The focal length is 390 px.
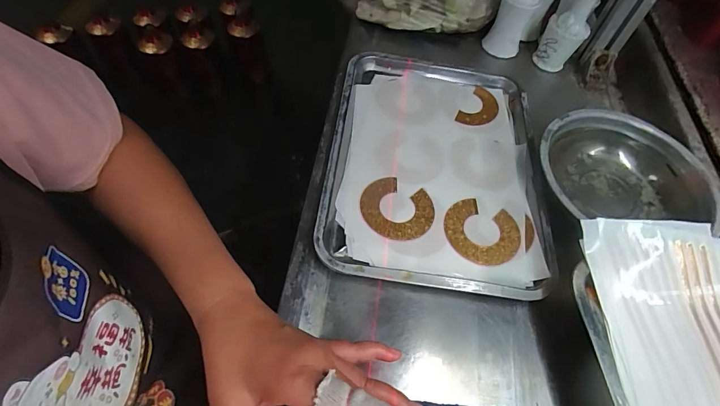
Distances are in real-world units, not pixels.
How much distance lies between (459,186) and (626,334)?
0.221 metres

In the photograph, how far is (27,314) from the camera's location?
0.625 ft

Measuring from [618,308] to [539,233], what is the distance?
109mm

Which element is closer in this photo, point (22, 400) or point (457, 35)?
point (22, 400)

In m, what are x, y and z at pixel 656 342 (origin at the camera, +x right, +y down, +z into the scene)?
(0.263, 0.123, 0.341)

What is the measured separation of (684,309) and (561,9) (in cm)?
47.8

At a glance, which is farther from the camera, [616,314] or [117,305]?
[616,314]

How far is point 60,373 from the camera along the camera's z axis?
21.3 centimetres

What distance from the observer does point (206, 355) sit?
0.874 feet

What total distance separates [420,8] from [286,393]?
0.588 meters

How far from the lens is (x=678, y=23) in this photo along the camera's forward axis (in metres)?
0.688

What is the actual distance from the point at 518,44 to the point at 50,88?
61.6cm

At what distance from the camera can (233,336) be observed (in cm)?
26.4

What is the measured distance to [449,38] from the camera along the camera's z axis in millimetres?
633

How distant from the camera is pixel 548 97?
622 millimetres

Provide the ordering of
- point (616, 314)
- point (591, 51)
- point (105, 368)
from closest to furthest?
point (105, 368), point (616, 314), point (591, 51)

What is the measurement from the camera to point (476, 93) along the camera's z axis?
22.38 inches

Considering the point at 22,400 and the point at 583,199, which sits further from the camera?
the point at 583,199

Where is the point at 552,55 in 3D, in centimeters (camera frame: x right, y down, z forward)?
(30.1, -23.0, 60.4)

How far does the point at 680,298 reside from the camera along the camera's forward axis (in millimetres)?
353

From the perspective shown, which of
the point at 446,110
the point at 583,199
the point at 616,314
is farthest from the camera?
the point at 446,110

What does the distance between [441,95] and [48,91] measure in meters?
0.453

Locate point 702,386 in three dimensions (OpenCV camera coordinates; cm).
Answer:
(28.8, 15.4, 32.4)
